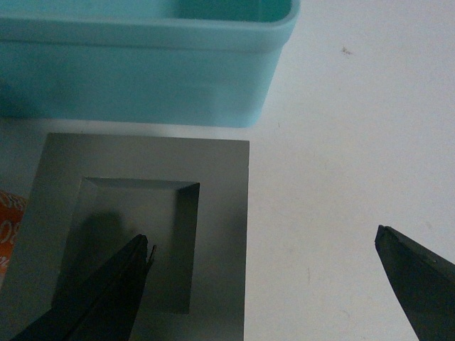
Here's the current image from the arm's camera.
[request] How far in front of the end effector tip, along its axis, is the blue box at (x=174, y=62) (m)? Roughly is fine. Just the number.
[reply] 0.07
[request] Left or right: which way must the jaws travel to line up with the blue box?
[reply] left
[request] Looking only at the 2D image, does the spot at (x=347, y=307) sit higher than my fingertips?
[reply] no
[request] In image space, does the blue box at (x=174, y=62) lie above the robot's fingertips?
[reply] yes
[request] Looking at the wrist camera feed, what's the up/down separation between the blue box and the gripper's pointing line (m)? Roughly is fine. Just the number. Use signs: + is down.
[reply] -0.05
